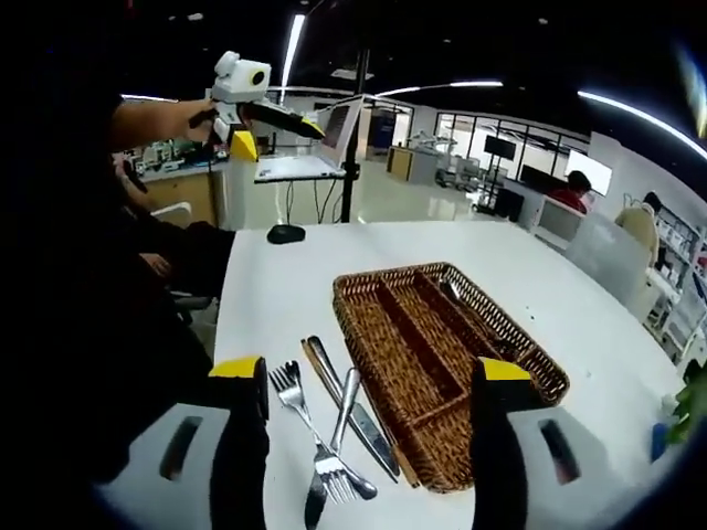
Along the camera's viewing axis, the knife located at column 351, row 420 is 224 millimeters out.
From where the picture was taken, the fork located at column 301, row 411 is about 222 millimeters away.
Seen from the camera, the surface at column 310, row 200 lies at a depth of 3319 millimeters.
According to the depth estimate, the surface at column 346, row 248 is 576 millimeters from the camera.
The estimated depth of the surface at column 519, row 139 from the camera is 4575 millimeters.
